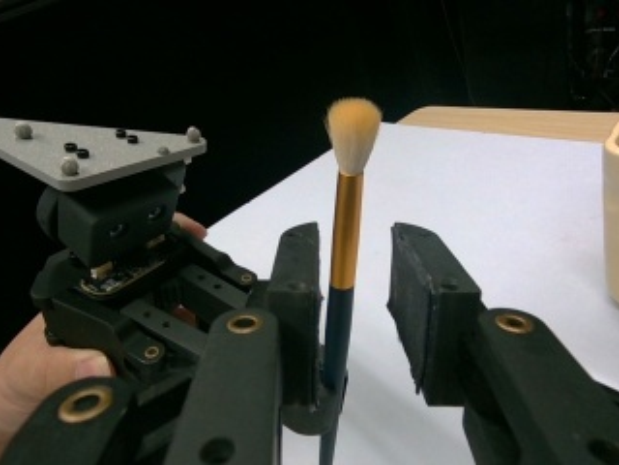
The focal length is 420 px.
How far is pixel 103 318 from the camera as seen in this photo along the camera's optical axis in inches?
6.16

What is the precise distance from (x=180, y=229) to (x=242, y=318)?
0.500 feet

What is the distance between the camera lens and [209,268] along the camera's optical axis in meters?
0.20

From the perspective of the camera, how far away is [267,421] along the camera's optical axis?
1.92 inches

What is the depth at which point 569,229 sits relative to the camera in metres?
0.32

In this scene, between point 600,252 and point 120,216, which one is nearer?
point 120,216

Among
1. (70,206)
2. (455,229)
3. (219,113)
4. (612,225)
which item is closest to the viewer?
(70,206)

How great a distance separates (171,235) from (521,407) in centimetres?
17.9

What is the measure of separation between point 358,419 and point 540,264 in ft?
0.56

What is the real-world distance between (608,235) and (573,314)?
0.202ft

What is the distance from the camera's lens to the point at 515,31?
142.3cm

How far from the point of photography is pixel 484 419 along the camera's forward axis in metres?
0.07

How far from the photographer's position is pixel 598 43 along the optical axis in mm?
1606

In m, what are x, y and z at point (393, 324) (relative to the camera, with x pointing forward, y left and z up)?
(0.309, -0.062, -0.068)

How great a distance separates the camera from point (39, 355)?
0.17m

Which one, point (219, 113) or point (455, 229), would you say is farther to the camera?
point (219, 113)

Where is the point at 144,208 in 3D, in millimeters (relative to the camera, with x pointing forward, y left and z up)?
(173, 68, 10)
